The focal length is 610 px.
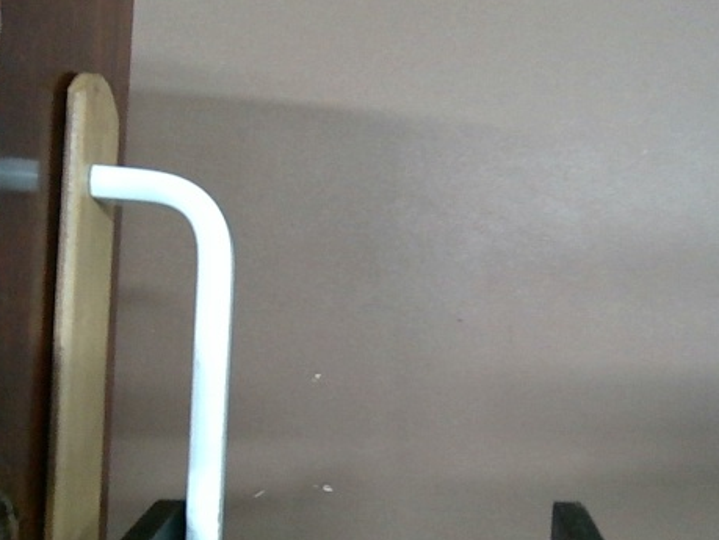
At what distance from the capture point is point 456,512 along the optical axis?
29.8cm

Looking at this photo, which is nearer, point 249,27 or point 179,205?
point 179,205

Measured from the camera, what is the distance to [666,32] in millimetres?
324

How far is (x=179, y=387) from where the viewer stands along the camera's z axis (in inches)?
11.40

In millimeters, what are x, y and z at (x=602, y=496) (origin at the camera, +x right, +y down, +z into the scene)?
(129, 120, 305)

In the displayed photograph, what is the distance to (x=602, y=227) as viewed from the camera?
1.030 ft

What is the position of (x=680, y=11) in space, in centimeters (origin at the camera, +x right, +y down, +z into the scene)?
(17.6, -14.2, 32.6)

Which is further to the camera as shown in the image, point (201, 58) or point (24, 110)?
point (201, 58)

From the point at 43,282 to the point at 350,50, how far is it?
212 mm

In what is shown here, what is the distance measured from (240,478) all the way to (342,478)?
4.8cm

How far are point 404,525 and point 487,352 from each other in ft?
0.314

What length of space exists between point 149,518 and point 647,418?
266mm

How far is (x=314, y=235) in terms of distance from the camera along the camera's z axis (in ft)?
0.983

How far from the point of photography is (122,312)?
0.289 metres

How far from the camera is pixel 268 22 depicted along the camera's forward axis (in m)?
0.304

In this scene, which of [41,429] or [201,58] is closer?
[41,429]

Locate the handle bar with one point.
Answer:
[210,393]

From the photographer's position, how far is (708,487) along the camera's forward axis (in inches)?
12.25
